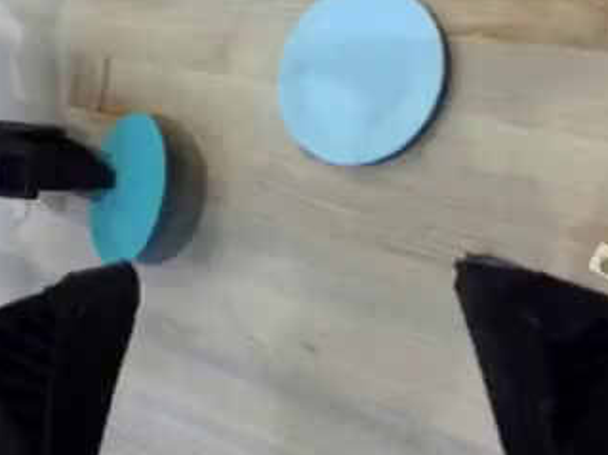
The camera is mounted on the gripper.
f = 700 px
nearest pick (the spot at (353, 374), the spot at (25, 242)): spot at (353, 374)
the spot at (277, 322) z distance from camera (mm): 472
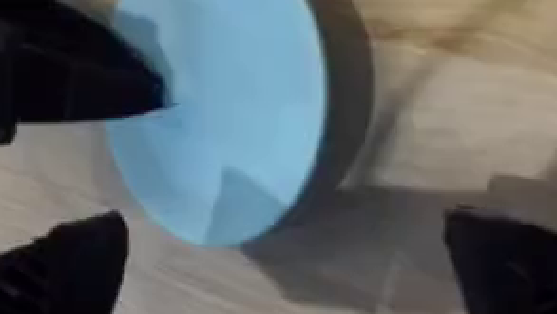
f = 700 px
nearest pick (the spot at (162, 71), the spot at (506, 86)): spot at (506, 86)
the spot at (282, 63) z distance from camera (mm): 241
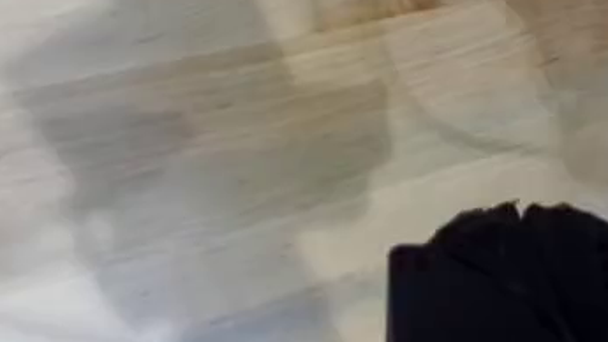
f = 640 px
nearest pick (the spot at (140, 104), the spot at (485, 321)): spot at (485, 321)
the spot at (247, 97) z distance from camera (mm): 323
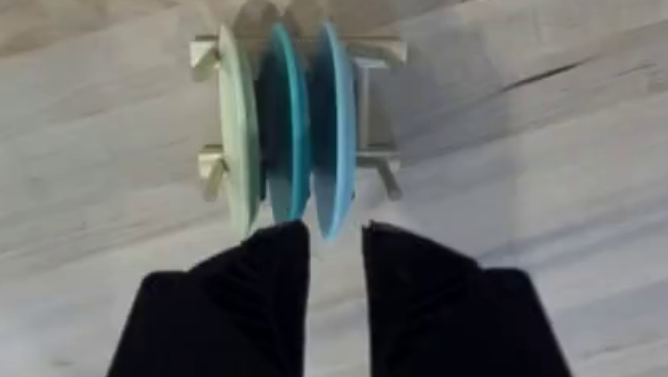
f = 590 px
nearest pick (the spot at (218, 201), the spot at (32, 8)): spot at (32, 8)
the spot at (627, 28) z distance from camera (mm): 363
